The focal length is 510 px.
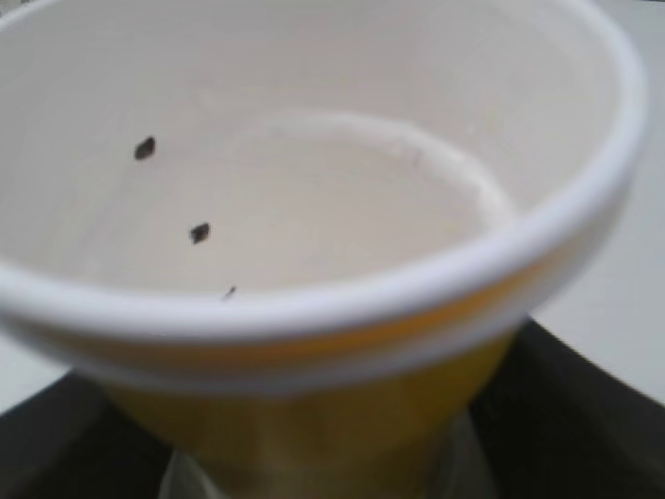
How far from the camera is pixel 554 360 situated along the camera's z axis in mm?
90

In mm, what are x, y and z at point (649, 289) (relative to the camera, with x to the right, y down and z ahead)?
(75, 14, 122)

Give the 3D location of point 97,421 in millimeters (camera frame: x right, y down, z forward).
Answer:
(-33, 26, 71)

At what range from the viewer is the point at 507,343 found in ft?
0.318

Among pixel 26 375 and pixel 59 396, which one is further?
pixel 26 375

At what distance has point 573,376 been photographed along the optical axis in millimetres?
84

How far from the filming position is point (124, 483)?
0.262ft

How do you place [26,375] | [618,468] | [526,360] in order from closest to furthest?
[618,468] < [526,360] < [26,375]

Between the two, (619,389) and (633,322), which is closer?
(619,389)

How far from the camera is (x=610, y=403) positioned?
7.6 centimetres

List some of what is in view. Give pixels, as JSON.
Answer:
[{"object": "cup wall", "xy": [313, 474]}]

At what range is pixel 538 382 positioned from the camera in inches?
3.35

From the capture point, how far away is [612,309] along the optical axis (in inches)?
4.69

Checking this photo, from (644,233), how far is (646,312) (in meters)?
0.026

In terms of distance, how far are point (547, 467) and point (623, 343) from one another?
44 mm

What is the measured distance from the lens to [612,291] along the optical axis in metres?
0.122

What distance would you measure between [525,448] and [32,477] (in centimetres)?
7.6
